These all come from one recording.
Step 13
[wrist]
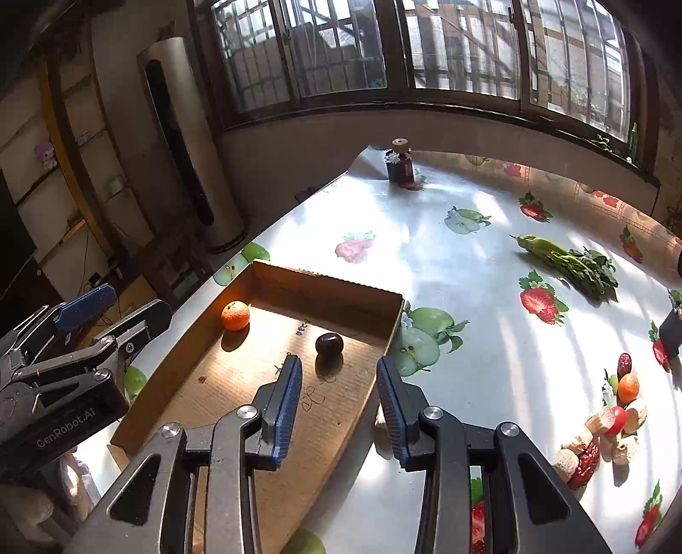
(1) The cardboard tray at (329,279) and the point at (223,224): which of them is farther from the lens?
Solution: point at (223,224)
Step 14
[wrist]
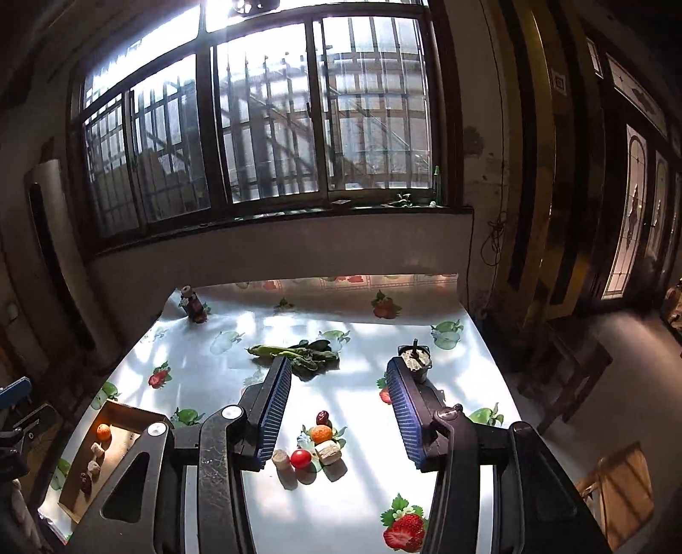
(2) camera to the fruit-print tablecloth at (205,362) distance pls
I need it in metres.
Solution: 0.544
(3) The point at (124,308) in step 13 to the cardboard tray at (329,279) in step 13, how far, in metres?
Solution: 1.624
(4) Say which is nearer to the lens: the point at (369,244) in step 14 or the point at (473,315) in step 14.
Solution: point at (369,244) in step 14
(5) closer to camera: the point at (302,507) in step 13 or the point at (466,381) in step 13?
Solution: point at (302,507) in step 13
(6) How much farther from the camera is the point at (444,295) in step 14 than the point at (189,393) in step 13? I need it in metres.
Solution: 0.415
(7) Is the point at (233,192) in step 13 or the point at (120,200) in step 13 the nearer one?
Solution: point at (120,200) in step 13
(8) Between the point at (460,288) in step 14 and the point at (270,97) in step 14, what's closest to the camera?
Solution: point at (270,97) in step 14
